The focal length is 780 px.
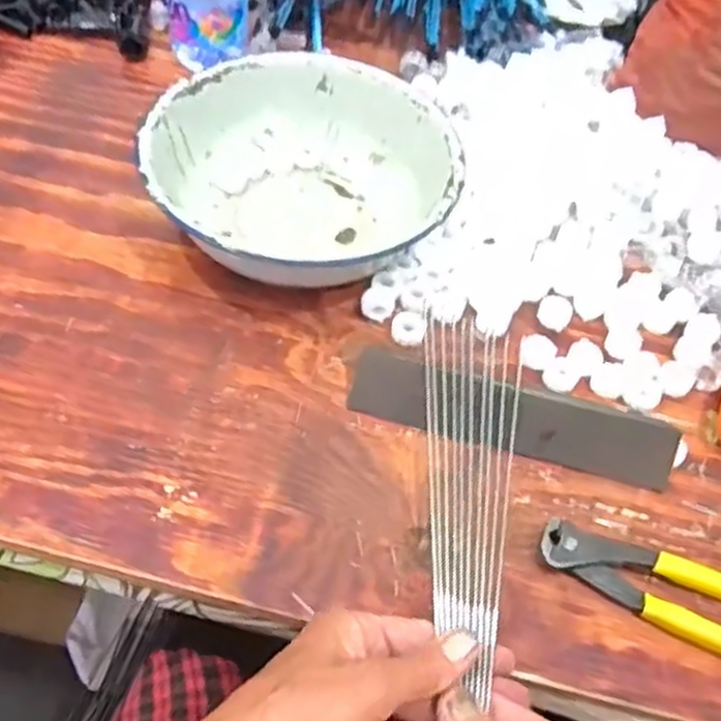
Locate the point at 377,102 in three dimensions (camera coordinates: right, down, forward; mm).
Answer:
(12, -193, 608)

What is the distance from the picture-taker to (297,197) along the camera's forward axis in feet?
1.95

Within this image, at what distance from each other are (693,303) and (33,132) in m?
0.50

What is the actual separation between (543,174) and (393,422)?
23.9 cm

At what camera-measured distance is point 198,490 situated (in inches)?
17.10

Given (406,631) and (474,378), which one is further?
(474,378)

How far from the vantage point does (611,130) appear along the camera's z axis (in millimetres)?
613

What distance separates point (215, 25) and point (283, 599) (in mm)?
459

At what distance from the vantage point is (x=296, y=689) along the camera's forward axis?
1.039 feet

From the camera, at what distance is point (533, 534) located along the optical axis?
1.450ft

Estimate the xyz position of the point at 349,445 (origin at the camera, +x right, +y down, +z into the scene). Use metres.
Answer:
(-0.007, 0.052, 0.463)

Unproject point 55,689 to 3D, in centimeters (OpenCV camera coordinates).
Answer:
(-42.1, 45.4, 102.7)

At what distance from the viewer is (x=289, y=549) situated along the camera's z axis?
41.7 centimetres

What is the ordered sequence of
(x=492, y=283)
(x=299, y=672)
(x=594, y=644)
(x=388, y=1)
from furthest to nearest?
(x=388, y=1), (x=492, y=283), (x=594, y=644), (x=299, y=672)

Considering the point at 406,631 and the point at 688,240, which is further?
the point at 688,240

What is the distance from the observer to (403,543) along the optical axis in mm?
428

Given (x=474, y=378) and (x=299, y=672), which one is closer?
(x=299, y=672)

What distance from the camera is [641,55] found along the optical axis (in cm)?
64.0

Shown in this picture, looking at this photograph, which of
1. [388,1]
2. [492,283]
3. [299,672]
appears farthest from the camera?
[388,1]

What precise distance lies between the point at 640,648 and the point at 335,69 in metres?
0.45

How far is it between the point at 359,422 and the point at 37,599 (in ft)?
2.64

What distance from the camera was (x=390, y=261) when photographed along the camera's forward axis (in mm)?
540

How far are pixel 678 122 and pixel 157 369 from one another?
425 mm
